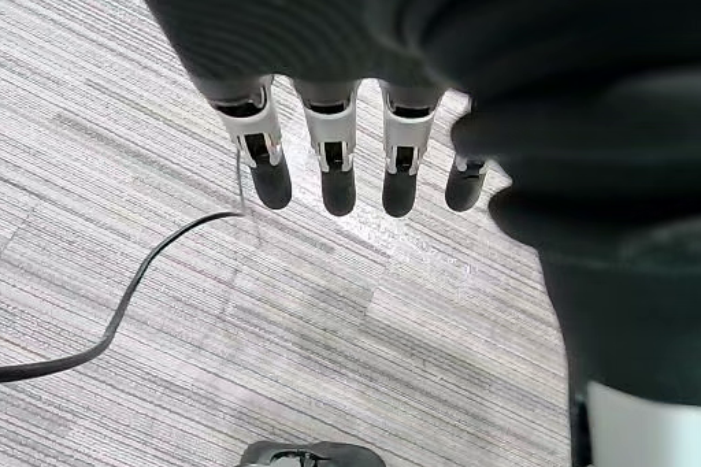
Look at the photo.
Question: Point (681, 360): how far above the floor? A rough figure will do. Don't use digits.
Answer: Twenty-two inches

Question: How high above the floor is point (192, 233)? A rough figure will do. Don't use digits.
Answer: Zero inches

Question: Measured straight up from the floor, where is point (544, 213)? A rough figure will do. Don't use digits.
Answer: Twenty-two inches

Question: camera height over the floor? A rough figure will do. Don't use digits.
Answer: Twenty-four inches

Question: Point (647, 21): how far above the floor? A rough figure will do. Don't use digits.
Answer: Twenty-two inches

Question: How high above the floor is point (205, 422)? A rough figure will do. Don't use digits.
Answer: Zero inches

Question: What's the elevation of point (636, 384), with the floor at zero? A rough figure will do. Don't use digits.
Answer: Twenty-two inches

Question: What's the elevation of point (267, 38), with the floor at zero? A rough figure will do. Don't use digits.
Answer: Twenty-one inches

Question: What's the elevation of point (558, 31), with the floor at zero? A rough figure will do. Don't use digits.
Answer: Twenty-two inches

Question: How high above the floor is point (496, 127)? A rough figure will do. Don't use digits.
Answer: Twenty-two inches

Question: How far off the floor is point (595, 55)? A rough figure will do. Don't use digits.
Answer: Twenty-two inches

